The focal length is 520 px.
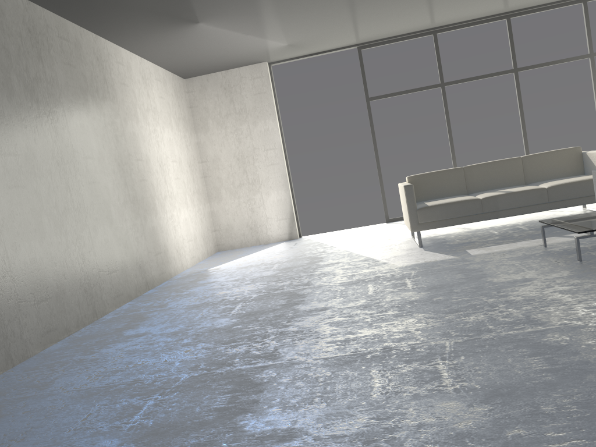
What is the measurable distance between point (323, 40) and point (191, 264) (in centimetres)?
328

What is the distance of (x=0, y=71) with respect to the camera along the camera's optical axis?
345 cm

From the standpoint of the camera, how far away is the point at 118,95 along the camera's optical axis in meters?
5.13

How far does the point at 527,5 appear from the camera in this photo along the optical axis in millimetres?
6628

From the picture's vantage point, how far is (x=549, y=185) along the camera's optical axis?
181 inches

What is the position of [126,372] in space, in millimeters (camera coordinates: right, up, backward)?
(-874, -759, -2623)

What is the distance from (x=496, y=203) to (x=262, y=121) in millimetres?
3661

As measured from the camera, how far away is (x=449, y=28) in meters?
6.94

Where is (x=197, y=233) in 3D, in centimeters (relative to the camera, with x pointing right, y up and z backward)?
(-132, -13, -674)

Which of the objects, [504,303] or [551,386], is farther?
[504,303]

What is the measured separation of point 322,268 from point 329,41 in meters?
3.40

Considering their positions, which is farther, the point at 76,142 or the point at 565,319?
the point at 76,142

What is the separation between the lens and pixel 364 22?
6099 mm

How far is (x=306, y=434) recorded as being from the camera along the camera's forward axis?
65.1 inches

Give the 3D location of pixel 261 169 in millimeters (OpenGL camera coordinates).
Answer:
(-522, 769, -7289)

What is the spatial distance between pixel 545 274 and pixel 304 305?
4.83ft

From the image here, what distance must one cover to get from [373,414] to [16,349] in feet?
8.07

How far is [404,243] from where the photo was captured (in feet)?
17.0

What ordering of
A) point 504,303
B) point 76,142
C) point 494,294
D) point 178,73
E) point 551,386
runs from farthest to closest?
point 178,73 → point 76,142 → point 494,294 → point 504,303 → point 551,386

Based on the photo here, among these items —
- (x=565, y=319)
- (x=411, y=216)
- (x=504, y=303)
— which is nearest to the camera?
(x=565, y=319)

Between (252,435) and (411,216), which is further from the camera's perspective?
(411,216)

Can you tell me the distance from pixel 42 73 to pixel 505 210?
4010 mm

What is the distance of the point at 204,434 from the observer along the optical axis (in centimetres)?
178
